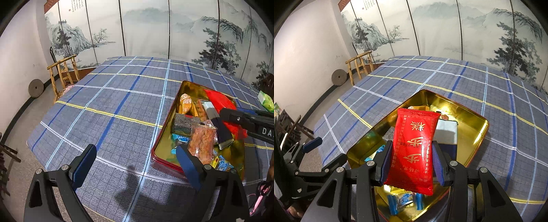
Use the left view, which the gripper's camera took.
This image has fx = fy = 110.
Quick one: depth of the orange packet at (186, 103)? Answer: 222 millimetres
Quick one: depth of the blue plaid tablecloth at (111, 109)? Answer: 273 millimetres
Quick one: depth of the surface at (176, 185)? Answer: 140 millimetres
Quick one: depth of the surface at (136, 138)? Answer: 211 millimetres
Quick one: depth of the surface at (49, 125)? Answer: 249 millimetres
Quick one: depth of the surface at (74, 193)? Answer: 43 millimetres
